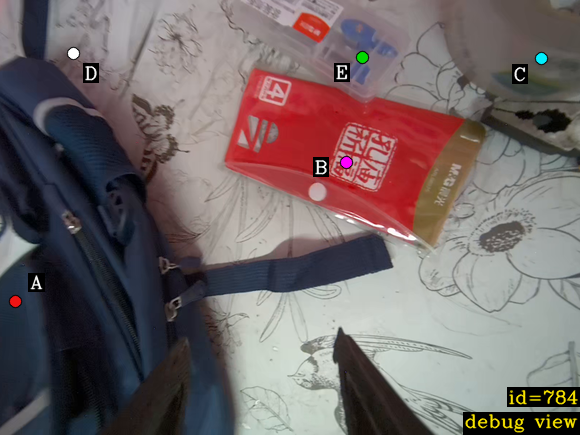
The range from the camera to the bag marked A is 153 mm.
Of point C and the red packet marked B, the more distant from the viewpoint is the red packet marked B.
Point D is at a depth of 251 mm.
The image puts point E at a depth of 166 mm.
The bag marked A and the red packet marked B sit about 252 mm from each other.
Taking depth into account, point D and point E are 319 mm apart.
